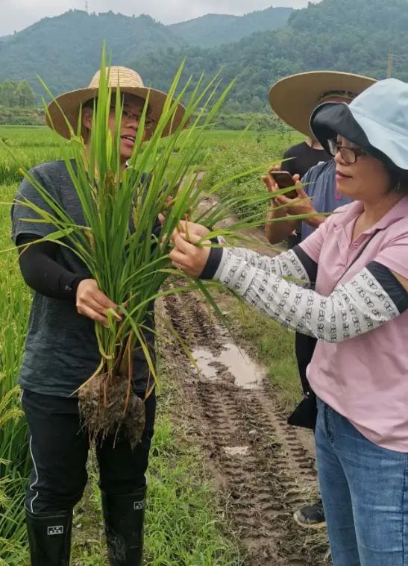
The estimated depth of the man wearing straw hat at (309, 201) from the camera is 277 centimetres.
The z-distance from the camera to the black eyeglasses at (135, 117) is 239 centimetres.
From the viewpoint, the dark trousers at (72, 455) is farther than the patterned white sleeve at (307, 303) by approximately 33 centimetres.
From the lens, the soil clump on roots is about 219 centimetres away.
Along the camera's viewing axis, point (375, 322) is 193 centimetres out.
